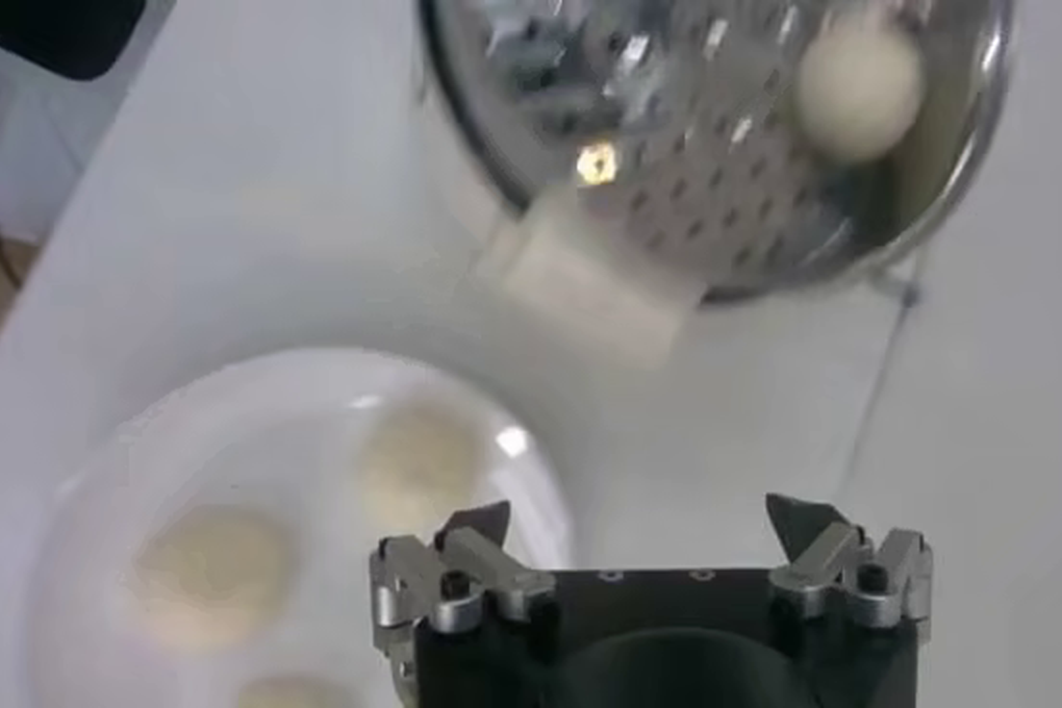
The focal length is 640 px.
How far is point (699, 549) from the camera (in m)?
0.510
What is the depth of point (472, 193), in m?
0.440
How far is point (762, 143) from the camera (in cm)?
35.7
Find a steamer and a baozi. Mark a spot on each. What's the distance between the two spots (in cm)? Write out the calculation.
Steamer: at (724, 143), depth ≈ 34.8 cm
Baozi: at (857, 87), depth ≈ 33.6 cm
Difference across the image ≈ 7.4 cm
Depth difference = 34.8 - 33.6 = 1.2 cm
Distance = sqrt(difference across the image^2 + depth difference^2) = sqrt(7.4^2 + 1.2^2) = 7.5 cm
